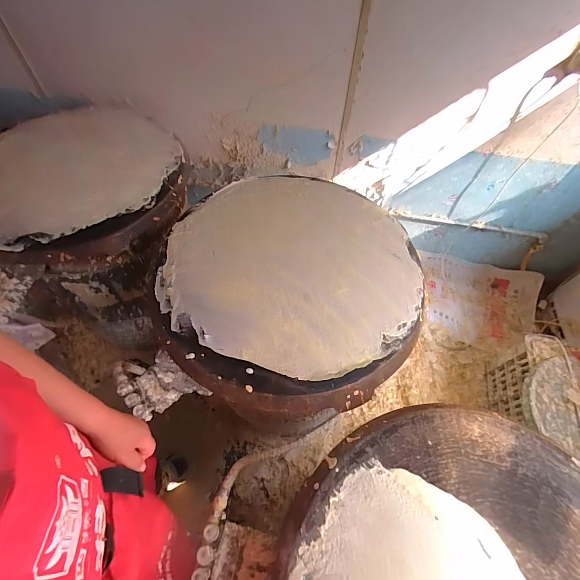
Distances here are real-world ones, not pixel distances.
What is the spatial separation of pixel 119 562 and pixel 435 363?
136.8cm

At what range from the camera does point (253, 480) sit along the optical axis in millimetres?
1177

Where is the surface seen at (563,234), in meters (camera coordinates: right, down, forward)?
(1.202, -0.244, 1.424)

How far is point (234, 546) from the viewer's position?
0.555m

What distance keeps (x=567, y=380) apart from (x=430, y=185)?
851mm

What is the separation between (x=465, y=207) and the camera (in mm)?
1408

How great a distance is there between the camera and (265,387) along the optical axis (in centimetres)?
61.9

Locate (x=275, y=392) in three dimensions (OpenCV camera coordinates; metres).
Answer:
(-0.027, 0.195, 0.617)

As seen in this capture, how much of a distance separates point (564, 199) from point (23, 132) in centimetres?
190.4

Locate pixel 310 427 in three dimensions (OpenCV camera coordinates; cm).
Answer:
(7.8, 52.2, 123.1)

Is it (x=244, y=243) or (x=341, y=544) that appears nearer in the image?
(x=341, y=544)

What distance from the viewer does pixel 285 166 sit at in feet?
4.558

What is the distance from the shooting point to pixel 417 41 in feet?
3.140

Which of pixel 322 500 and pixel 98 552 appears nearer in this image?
pixel 98 552

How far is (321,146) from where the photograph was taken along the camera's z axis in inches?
50.34

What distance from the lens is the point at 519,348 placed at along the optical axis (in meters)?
1.276

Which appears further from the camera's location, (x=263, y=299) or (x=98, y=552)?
(x=263, y=299)

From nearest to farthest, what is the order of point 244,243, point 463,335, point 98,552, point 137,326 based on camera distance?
point 98,552, point 244,243, point 137,326, point 463,335

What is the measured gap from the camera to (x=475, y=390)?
4.534 feet

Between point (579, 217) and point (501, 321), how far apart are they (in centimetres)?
53.7

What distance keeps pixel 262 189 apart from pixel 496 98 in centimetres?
80.0

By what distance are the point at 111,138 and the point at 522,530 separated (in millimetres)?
1308

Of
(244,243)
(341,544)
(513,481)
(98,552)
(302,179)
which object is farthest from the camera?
(302,179)
